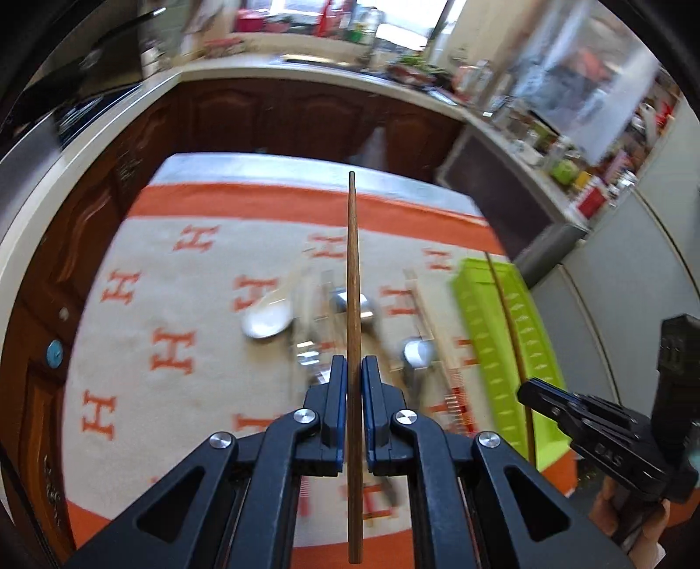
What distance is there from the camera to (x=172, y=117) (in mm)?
574

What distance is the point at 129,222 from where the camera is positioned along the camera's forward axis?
27.5cm

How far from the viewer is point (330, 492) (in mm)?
190

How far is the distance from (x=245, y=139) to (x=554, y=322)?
45.70 inches

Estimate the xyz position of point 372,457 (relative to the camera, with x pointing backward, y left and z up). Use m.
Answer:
(-0.067, -0.007, -0.046)

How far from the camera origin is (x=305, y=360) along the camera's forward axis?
0.255 metres

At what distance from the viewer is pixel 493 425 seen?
26.5 cm

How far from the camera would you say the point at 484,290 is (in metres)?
0.386

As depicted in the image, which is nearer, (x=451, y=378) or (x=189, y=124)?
(x=451, y=378)

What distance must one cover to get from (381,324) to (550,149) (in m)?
0.974

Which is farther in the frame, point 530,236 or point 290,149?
point 290,149

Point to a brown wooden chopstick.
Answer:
[352,263]

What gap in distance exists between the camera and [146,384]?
0.191m

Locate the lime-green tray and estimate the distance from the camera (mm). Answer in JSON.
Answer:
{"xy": [495, 350], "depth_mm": 281}

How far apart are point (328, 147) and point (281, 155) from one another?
0.178 meters

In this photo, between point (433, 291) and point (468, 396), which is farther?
point (433, 291)

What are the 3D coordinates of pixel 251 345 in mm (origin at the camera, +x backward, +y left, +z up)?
(-247, 94, -47)

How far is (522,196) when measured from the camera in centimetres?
67.8

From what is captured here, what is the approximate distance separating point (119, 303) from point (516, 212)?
969 millimetres
